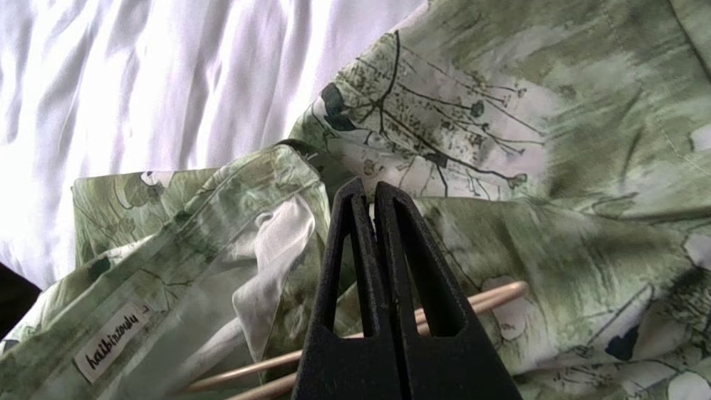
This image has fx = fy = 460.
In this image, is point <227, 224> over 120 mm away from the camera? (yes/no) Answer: Yes
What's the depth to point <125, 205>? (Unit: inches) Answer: Somewhere near 13.7 in.
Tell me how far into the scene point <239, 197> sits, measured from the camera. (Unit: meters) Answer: It's about 0.253 m away.
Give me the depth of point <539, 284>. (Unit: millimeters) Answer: About 228 mm.
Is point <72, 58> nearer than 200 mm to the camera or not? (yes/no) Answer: No
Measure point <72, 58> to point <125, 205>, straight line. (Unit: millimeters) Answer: Looks like 133 mm.
